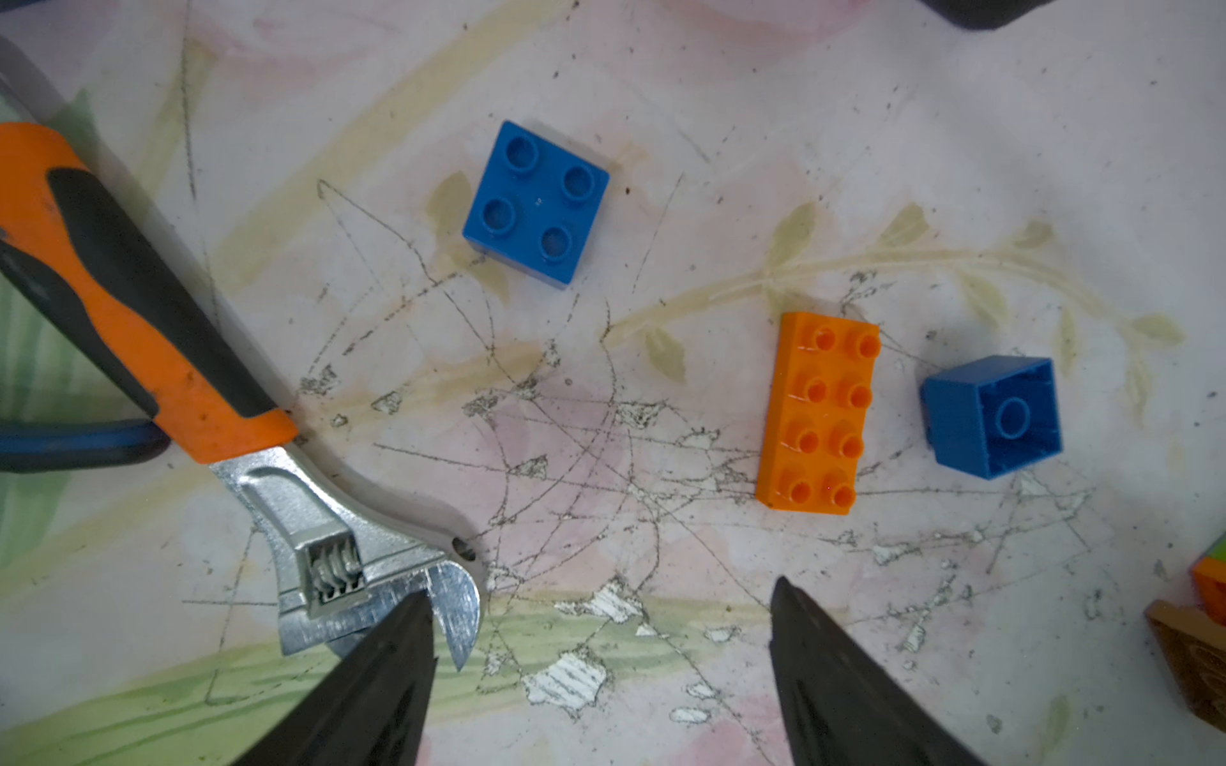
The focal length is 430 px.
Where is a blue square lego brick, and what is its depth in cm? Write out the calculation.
Position in the image: (530, 221)
Edge pixels: (512, 265), (558, 146)
Span in the image = √((558 - 512)² + (265 - 146)²) = 128 px
Actual span ≈ 3.3 cm
Depth = focal length · actual span / span in the image = 430 · 3.3 / 128 = 11.1 cm
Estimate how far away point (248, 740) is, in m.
0.134
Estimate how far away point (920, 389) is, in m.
0.163
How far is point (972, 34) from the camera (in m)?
0.154
